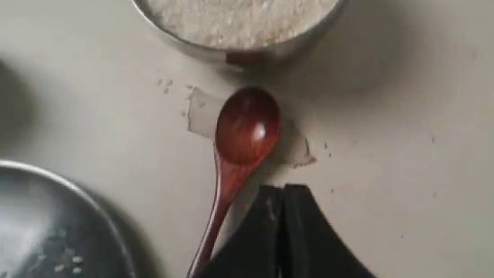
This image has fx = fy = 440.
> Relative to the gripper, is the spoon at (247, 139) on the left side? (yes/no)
yes
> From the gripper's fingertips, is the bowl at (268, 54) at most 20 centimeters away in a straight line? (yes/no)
yes
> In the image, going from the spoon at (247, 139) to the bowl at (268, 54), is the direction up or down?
up
